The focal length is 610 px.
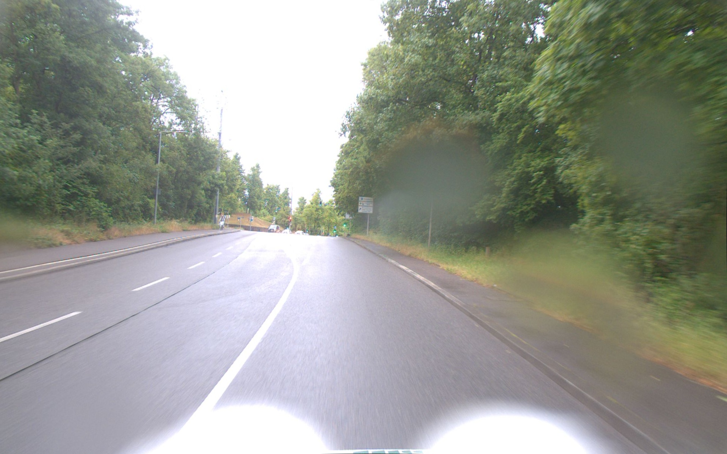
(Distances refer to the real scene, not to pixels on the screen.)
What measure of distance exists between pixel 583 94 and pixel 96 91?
28794mm

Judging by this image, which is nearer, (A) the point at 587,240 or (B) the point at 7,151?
(A) the point at 587,240

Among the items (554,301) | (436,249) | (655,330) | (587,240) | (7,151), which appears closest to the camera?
(655,330)

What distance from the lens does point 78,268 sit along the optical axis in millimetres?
17991

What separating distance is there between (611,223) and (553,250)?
11571 mm

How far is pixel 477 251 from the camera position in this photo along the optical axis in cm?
2609

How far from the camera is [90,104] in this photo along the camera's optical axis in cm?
3110

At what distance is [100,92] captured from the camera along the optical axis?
106ft

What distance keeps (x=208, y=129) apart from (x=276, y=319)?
6394 centimetres

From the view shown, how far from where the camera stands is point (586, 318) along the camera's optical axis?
9.09 metres

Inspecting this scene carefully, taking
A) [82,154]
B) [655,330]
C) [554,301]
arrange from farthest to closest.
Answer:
[82,154] → [554,301] → [655,330]

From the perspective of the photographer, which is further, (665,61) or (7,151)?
(7,151)

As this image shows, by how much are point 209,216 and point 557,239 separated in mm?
62096

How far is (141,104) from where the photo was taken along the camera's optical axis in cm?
4128

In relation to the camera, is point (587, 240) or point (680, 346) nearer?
point (680, 346)

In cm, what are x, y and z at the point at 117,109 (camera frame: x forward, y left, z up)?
(3873, 1596, 685)

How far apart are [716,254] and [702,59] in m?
3.48

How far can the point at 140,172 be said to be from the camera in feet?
146

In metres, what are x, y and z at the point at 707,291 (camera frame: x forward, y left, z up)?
(8.59, -4.75, -0.92)

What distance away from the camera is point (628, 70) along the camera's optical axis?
8951 mm

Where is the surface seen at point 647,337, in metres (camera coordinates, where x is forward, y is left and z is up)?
(7.32, -3.32, -1.31)

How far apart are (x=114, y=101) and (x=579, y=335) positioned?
3806cm

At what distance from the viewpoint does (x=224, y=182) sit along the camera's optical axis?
7838cm
